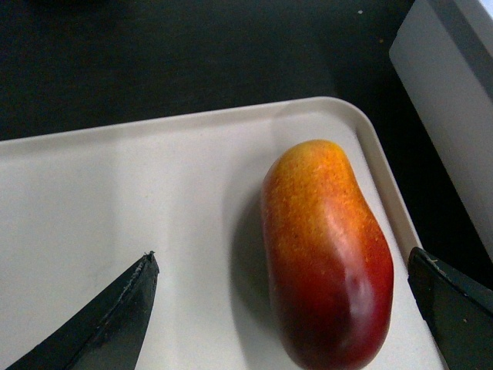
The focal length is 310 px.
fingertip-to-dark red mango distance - 3.9 cm
